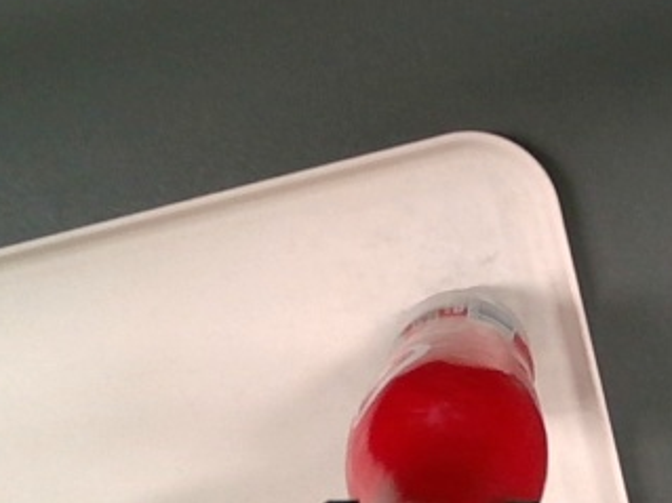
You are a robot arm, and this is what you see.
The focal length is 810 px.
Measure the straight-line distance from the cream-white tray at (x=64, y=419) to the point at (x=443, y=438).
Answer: ~22.6 cm
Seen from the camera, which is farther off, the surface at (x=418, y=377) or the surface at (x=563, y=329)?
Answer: The surface at (x=563, y=329)
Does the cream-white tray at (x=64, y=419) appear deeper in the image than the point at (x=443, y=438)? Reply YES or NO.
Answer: YES
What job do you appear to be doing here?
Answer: Possibly picking up or placing an item.
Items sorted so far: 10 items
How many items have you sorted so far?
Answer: I have sorted 10 items so far.
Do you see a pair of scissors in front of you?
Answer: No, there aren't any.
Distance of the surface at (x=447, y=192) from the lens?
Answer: ~31.1 cm
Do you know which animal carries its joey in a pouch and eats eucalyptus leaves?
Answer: The koala.
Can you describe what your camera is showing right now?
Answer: A red and white rounded object with some printing on it is near the corner of a pale tray, which rests on a dark grey surface.
